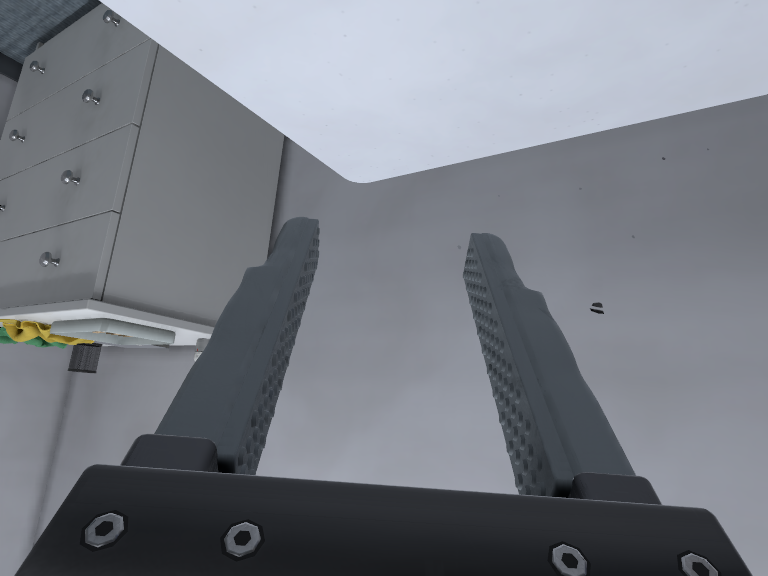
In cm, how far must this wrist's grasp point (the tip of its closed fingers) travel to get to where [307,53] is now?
40.7

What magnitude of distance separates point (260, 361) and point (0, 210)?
1.653 meters

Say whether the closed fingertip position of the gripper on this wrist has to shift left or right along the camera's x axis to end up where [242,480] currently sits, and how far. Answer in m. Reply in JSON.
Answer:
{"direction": "left", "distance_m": 0.021}

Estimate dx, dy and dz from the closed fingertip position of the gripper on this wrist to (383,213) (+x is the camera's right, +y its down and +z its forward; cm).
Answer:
(-0.4, -17.1, 103.8)

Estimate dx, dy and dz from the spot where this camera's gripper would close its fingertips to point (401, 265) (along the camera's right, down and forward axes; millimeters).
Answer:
(38, -39, 970)

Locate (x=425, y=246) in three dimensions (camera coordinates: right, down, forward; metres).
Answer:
(0.095, -0.095, 1.116)

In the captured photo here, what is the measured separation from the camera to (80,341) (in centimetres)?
127.6

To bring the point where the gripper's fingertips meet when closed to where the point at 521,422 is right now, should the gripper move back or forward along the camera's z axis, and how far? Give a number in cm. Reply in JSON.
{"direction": "back", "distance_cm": 7.1}

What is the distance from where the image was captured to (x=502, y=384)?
0.110 metres

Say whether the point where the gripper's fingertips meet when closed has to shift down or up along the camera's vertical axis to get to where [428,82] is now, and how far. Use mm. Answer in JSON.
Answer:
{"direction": "up", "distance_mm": 209}

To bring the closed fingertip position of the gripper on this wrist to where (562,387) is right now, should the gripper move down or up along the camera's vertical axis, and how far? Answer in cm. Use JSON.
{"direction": "down", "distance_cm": 3.4}

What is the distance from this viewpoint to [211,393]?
0.087 meters

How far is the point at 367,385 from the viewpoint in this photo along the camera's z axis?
3.627 feet

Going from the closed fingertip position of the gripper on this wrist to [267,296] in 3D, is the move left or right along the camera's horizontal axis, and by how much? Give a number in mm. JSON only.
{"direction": "left", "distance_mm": 31}

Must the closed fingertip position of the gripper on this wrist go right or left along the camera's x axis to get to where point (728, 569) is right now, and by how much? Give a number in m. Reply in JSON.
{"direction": "right", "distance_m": 0.037}

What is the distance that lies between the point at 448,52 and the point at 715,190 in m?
0.616

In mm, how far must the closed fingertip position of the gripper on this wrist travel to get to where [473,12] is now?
358

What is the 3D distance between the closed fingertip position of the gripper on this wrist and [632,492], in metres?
0.109

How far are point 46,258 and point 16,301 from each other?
7.58 inches

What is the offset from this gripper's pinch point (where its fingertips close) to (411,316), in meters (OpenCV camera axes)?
(0.059, 0.078, 0.921)
